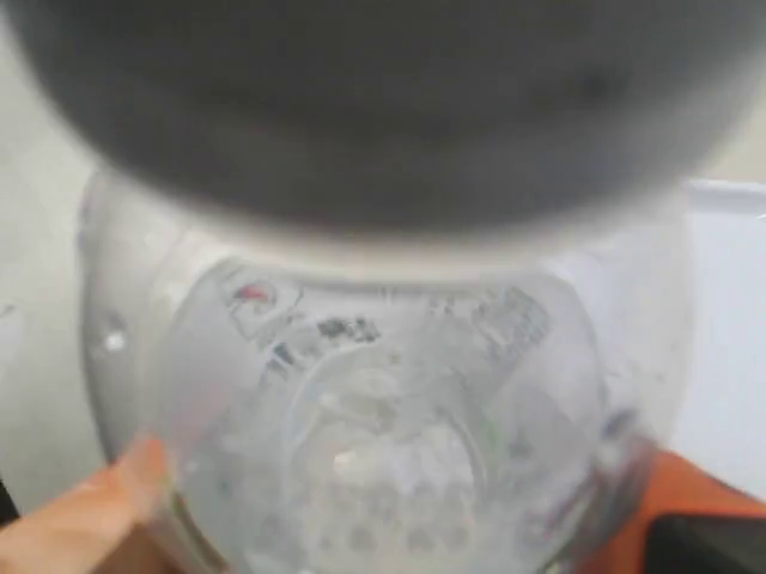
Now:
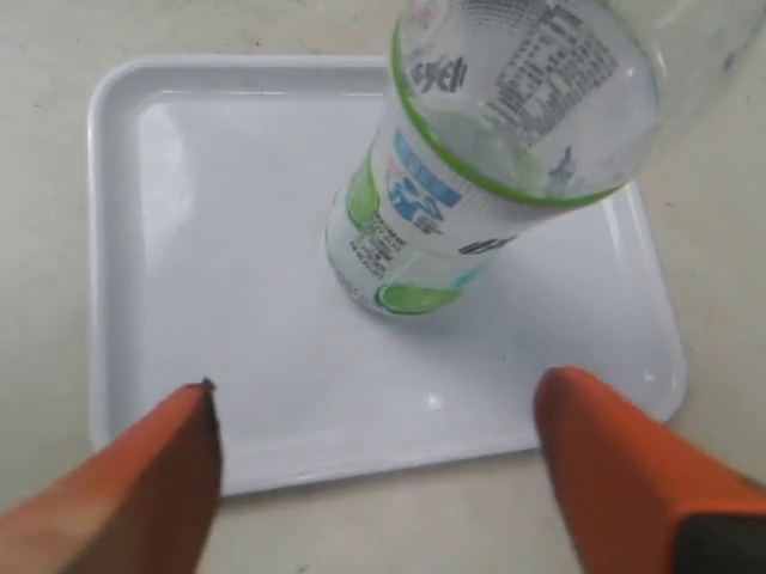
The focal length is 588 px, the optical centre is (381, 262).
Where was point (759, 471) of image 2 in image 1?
out of view
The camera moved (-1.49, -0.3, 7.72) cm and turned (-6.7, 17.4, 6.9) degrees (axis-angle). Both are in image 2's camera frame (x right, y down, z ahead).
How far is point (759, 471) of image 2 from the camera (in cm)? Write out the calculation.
Match in image 1: out of view, so can't triangulate
Depth by eye ≈ 28.4 cm
